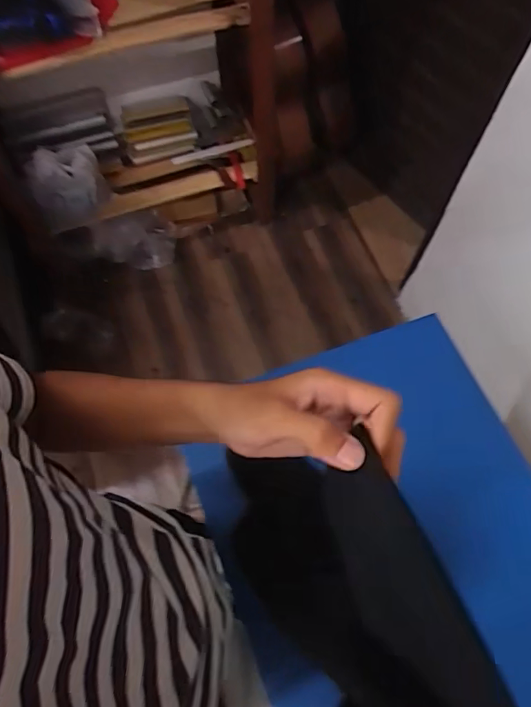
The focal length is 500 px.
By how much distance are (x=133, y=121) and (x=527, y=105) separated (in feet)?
3.96

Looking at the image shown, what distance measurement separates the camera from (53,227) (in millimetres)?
1571

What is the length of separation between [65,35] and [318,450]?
1.25 meters

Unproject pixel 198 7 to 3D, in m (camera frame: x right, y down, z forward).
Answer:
(-0.163, -0.842, 1.214)

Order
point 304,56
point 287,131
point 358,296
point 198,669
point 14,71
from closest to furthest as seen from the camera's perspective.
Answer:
point 198,669, point 14,71, point 304,56, point 287,131, point 358,296

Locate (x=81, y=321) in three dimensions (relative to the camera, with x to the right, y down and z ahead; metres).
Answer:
(-0.655, -0.114, 1.781)

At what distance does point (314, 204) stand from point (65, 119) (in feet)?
2.97

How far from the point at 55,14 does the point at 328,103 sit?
0.83 m

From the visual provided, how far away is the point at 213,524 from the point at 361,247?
153.0 cm

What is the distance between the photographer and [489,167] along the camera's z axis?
3.934 feet

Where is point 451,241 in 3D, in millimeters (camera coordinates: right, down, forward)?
(527, -318, 1417)

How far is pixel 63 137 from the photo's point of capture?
1.57 meters

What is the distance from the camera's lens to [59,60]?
3.812 ft

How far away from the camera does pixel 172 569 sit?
18.76 inches

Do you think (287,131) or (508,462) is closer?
(508,462)

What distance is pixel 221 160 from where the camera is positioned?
5.558 feet

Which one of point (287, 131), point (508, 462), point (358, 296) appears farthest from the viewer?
point (358, 296)

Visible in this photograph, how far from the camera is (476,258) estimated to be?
1.39 metres

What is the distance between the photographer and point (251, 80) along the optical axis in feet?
5.12

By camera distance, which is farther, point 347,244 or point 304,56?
point 347,244

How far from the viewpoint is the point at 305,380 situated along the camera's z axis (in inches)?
12.01

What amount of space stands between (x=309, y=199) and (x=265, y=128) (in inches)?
12.98

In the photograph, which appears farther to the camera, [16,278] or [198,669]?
[16,278]
